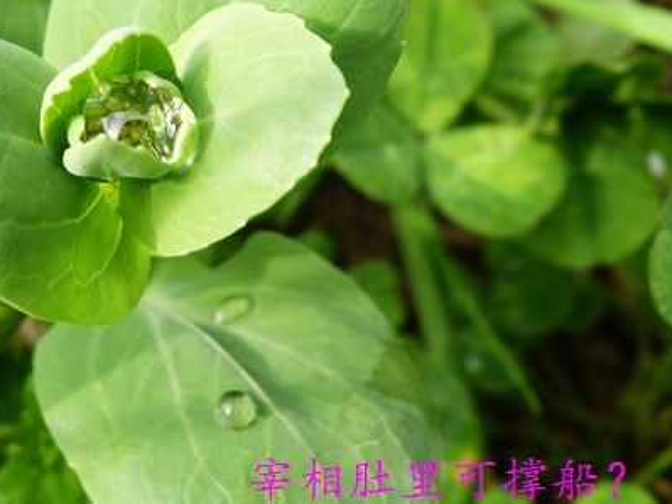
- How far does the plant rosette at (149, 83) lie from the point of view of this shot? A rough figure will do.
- I'd say 16cm.
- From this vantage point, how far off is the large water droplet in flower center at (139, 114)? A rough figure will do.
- 16cm, roughly.
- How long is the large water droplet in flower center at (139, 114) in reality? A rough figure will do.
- I make the large water droplet in flower center at (139, 114) about 1cm.
